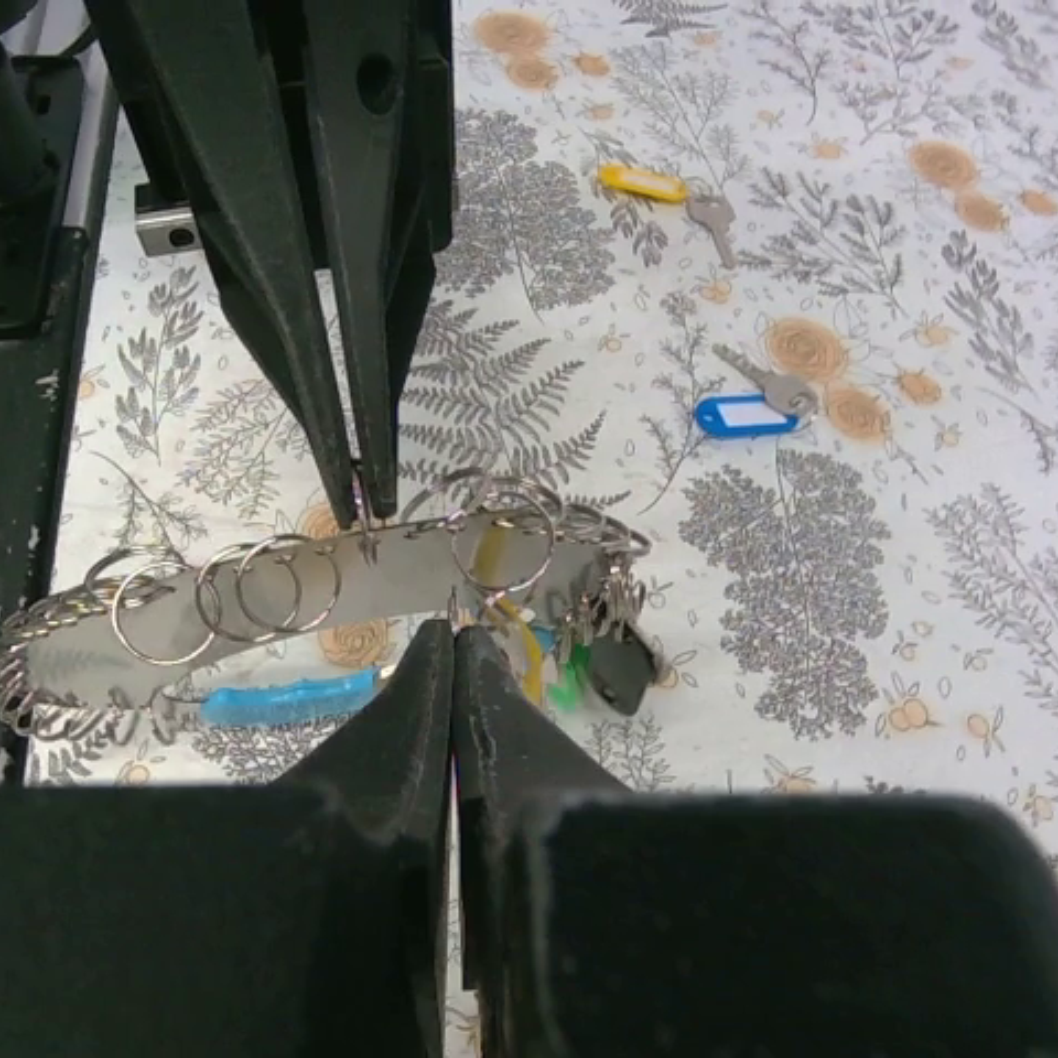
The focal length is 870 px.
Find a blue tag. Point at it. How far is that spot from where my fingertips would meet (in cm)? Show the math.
Where the fingertips would meet: at (455, 646), depth ≈ 14.9 cm
Blue tag: at (724, 417), depth ≈ 38.1 cm
Forward = object depth − fingertip depth = 38.1 − 14.9 = 23.2 cm
Right of the fingertips ≈ 11.7 cm
Down from the fingertips ≈ -7.2 cm
Total distance = √(forward² + right² + down²) = √(23.2² + 11.7² + (-7.2)²) = 27.0 cm
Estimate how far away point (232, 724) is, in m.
0.305
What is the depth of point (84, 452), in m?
0.356
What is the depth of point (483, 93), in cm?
49.0
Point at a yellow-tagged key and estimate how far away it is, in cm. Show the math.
Location: (668, 188)
Edges: (600, 172), (686, 193)
Span in the image = √((686 − 600)² + (193 − 172)²) = 89 px
Physical span ≈ 4.6 cm
Distance = focal length × physical span / span in the image = 870 × 4.6 / 89 = 45.0 cm
